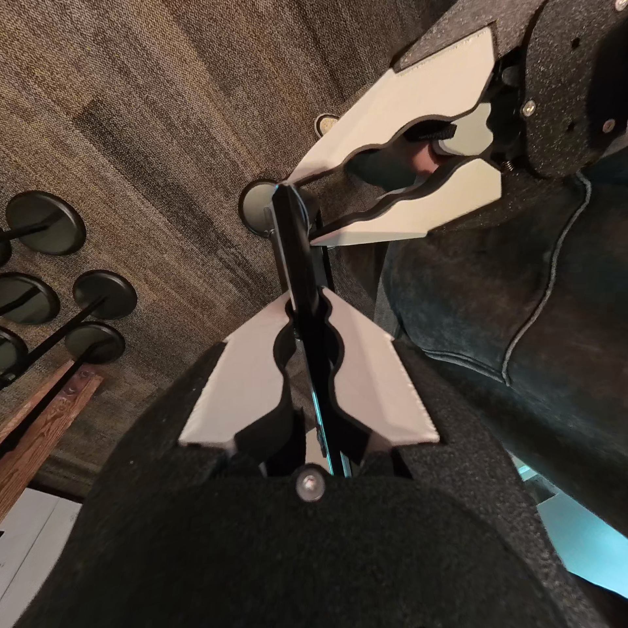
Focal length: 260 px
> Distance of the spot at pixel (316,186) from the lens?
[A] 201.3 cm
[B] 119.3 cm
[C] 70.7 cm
[B]
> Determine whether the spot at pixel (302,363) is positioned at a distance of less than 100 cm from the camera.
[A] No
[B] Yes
[A]
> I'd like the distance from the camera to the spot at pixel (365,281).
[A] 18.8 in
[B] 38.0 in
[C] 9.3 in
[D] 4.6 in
[A]
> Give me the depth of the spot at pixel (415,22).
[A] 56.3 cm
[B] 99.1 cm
[B]
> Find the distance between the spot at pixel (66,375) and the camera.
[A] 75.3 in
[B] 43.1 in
[B]
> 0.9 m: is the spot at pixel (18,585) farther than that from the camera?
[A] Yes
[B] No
[A]
